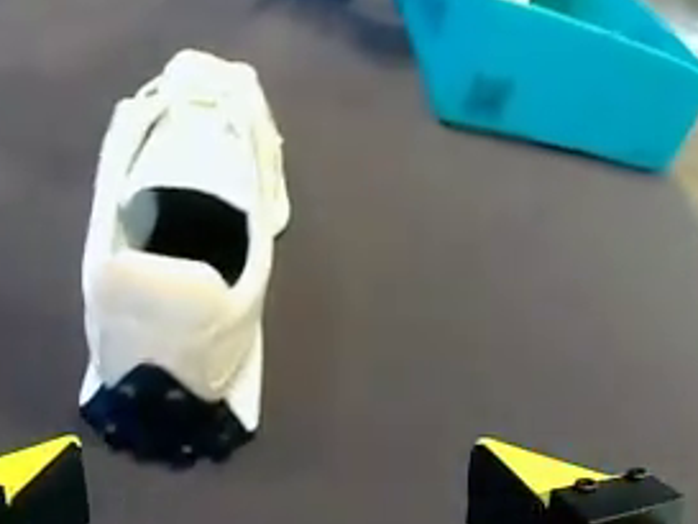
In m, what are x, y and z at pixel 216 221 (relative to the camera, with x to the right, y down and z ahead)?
(-0.069, -0.021, 0.274)

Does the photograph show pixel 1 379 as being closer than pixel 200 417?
No

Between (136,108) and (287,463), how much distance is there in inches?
7.96

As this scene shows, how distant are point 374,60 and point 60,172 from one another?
35.1 centimetres

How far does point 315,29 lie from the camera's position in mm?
577

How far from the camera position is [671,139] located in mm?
517

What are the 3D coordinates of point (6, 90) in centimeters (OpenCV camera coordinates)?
(-30.9, -15.8, 40.1)

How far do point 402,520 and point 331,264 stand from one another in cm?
17.1

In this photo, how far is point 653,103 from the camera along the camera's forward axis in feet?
1.577

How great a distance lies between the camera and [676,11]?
4.307m

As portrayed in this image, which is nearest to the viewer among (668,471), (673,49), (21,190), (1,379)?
(1,379)

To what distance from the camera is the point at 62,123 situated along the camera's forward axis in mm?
388

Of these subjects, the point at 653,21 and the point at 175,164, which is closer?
the point at 175,164

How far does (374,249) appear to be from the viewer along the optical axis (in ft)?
1.234

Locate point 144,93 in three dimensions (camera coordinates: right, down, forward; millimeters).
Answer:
(-112, -95, 273)

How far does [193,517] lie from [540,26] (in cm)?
44.9

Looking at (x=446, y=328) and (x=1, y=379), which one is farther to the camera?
(x=446, y=328)

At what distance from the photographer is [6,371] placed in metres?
0.252

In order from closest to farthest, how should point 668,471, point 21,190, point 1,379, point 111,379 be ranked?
point 111,379 → point 1,379 → point 668,471 → point 21,190

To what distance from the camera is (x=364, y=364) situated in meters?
0.315

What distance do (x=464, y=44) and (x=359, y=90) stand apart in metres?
0.115

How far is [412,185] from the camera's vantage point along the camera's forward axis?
16.99 inches

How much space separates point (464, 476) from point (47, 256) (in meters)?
0.289
